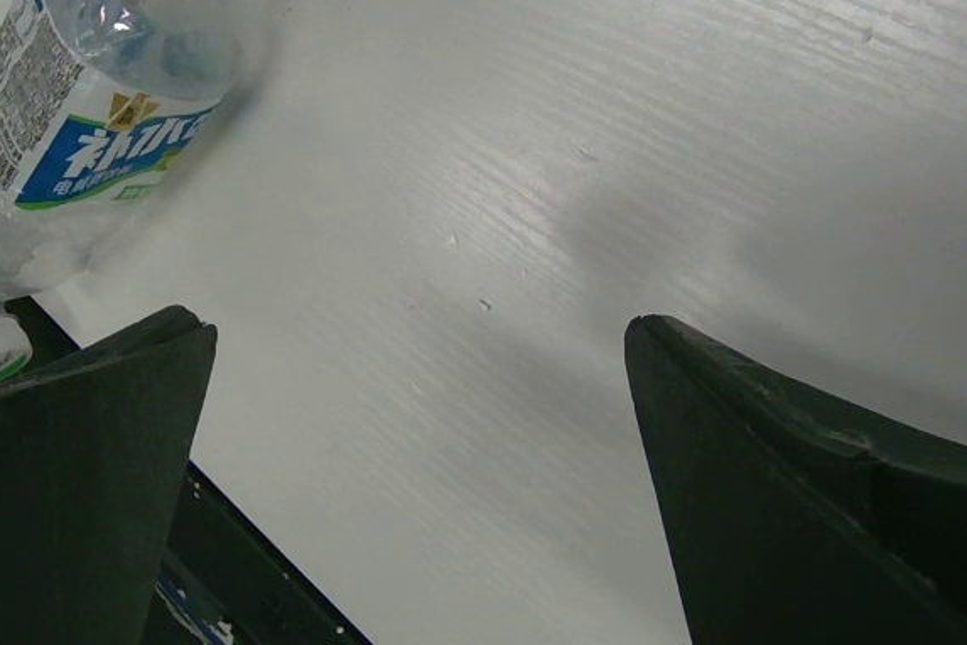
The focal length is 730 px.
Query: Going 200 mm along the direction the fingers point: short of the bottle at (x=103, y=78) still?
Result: No.
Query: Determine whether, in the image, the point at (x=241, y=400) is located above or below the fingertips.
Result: Below.
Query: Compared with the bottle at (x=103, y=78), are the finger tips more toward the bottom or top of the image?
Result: Bottom.
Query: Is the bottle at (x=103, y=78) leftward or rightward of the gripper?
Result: Left.
